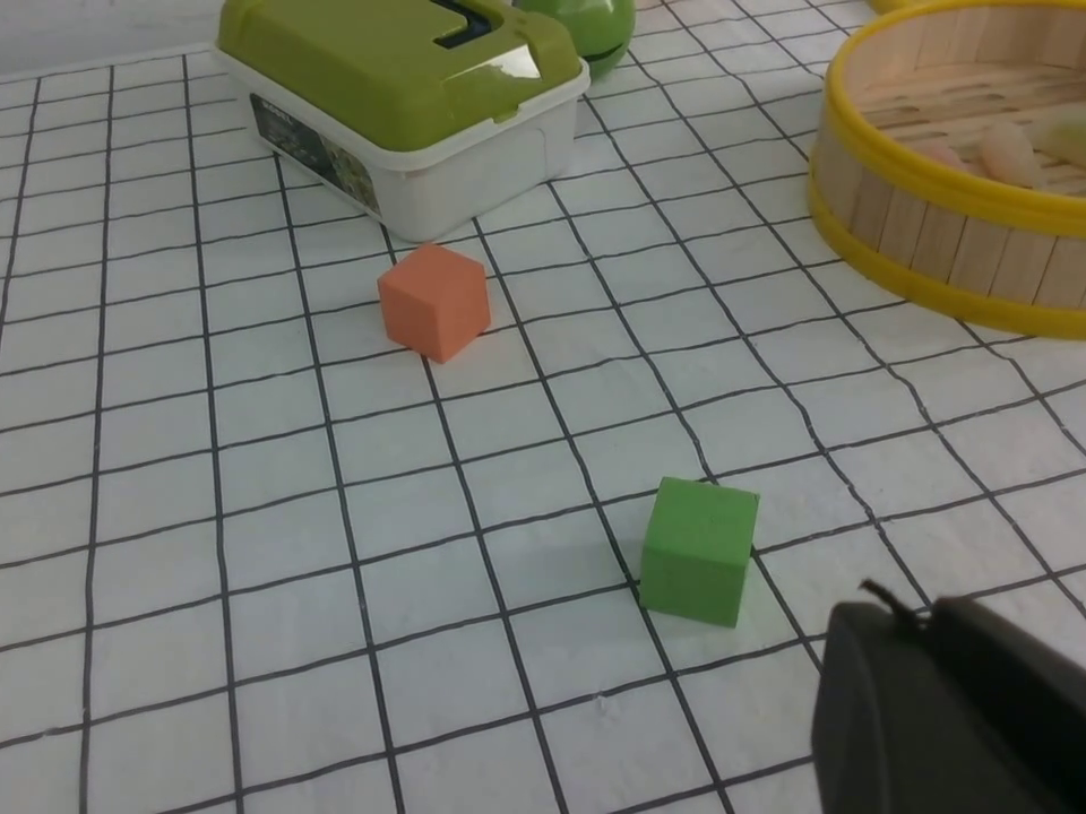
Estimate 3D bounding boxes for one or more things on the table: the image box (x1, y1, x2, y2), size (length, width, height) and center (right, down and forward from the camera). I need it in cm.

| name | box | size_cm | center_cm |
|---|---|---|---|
| green cube | [639, 477, 759, 627] | [3.4, 3.4, 3.4] | [5.4, 5.3, 35.7] |

